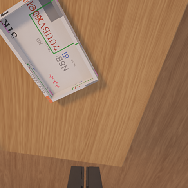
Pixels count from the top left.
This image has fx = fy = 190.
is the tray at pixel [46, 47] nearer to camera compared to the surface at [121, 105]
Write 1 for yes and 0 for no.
1

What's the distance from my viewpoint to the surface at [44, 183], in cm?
Approx. 157.2 cm.

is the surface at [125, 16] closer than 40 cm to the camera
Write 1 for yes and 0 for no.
1

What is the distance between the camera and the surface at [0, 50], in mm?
Approx. 241 mm.

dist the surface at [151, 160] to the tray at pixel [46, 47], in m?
Approx. 1.424 m.

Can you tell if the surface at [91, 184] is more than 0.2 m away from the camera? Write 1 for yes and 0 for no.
0

